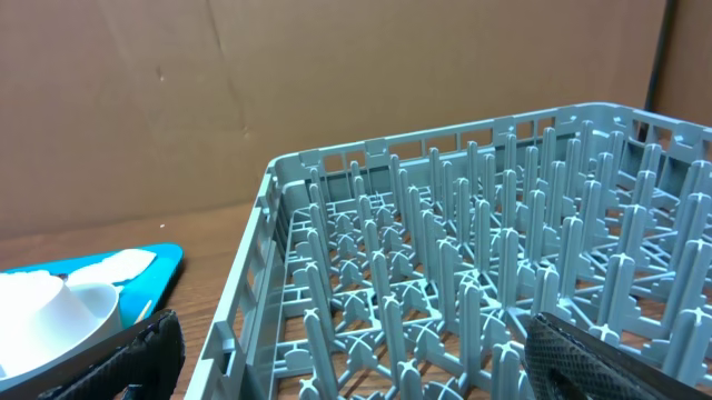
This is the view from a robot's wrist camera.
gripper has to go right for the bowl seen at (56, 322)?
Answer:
No
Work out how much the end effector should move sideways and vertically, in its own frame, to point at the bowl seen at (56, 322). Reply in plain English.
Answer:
Shift 10.1 inches to the left and 6.1 inches down.
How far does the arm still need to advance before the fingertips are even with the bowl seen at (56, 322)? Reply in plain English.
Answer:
About 6.4 inches.
